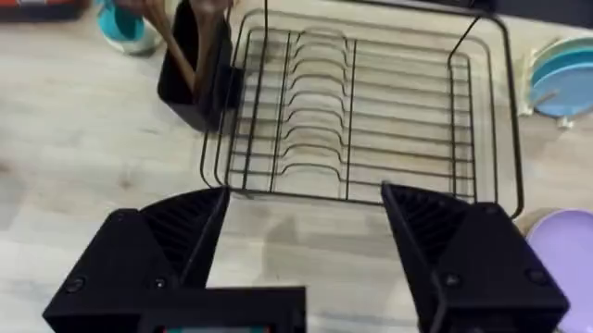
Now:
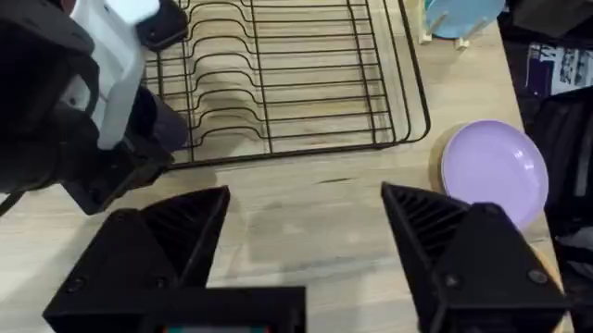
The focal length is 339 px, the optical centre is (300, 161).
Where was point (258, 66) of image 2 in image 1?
[350, 109]
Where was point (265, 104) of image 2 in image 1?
[350, 148]
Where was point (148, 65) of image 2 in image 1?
[248, 89]
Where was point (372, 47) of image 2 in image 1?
[467, 110]
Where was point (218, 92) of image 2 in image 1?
[308, 128]
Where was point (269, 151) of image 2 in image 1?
[345, 194]
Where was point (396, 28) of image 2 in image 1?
[496, 95]
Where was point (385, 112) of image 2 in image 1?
[470, 179]
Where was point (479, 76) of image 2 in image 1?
[579, 160]
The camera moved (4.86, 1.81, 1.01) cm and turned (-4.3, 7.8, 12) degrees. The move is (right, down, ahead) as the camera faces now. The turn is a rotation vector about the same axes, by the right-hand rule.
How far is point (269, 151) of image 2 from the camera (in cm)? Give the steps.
Match in image 1: (345, 194)
Lens distortion: small
Without the rotation = (345, 194) rotated by (4.3, -7.8, -12) degrees = (302, 163)
Shift in x = 302 - 269 = 33 px
Pixels from centre = 302 - 300 = 2 px
Depth = (focal length × move right - pixels from centre × move ahead) / shift = (339 × 4.86 - 2 × 1.01) / 33 = (1647.54 - 2.02) / 33 = 1645.52 / 33 = 49.9 cm
